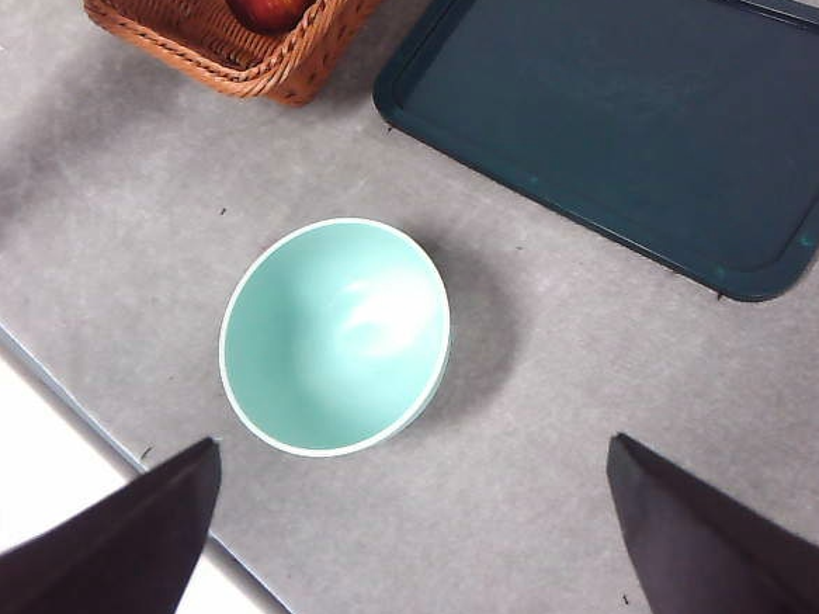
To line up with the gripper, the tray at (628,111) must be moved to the left in this image.
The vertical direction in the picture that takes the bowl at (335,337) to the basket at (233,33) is up.
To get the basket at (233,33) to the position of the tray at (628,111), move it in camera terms 0.249 meters right, 0.086 meters down and 0.097 meters back.
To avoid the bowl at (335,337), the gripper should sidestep right.
